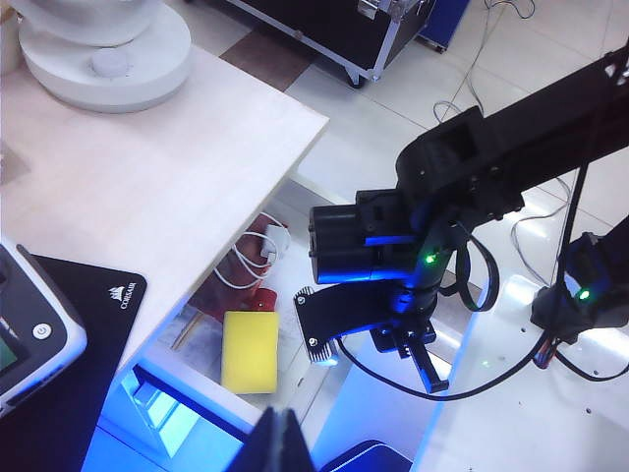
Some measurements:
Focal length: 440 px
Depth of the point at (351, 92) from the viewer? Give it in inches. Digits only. 73.9
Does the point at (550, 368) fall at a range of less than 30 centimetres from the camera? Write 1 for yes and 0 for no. 0
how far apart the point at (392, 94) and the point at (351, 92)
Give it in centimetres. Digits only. 18.9
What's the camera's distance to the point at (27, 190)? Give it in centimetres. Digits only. 49.2
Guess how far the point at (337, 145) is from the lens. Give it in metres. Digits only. 1.697
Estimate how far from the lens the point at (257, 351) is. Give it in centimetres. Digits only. 57.3
